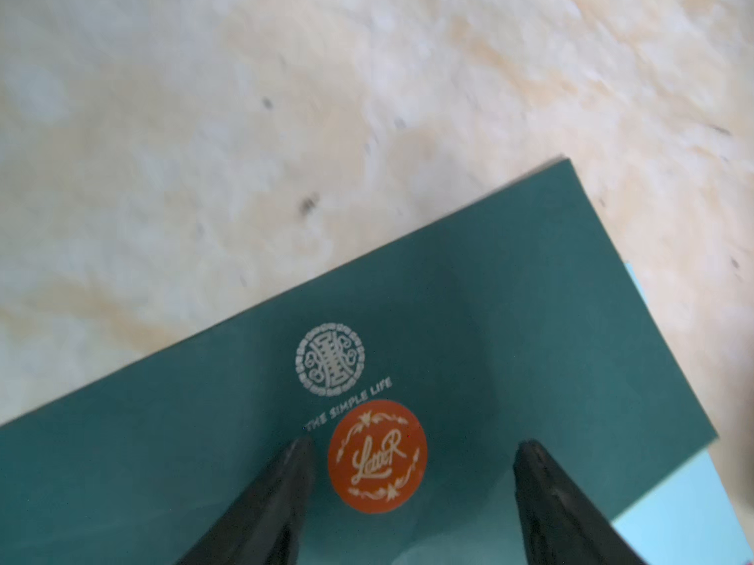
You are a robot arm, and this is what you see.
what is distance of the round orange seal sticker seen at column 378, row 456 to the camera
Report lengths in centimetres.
The depth is 9.4 centimetres.
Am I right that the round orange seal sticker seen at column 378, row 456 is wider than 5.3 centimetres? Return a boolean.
False
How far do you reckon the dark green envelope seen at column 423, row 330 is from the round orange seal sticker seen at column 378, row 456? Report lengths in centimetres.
They're about 3.6 centimetres apart.
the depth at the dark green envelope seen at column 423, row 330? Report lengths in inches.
The camera is 4.1 inches from the dark green envelope seen at column 423, row 330.
